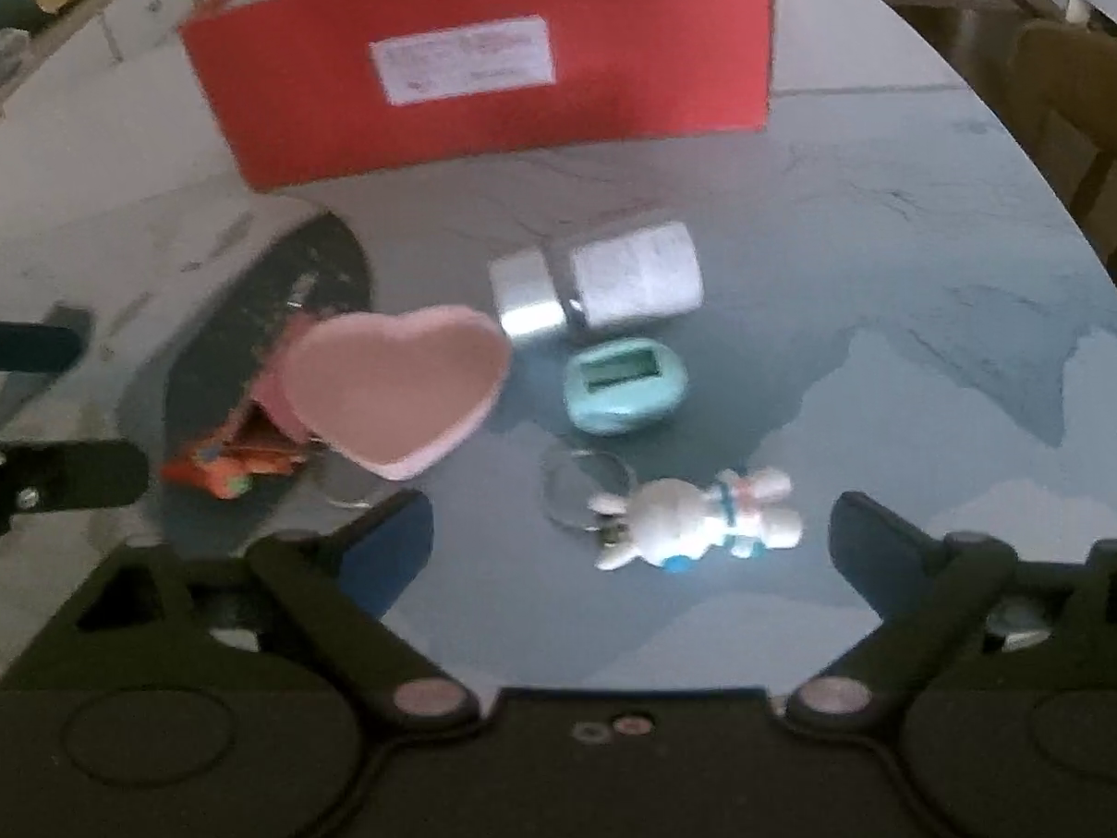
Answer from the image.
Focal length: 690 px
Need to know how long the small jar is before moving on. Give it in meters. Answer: Approximately 0.064 m
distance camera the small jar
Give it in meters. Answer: Approximately 0.212 m
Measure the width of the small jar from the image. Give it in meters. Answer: Approximately 0.033 m
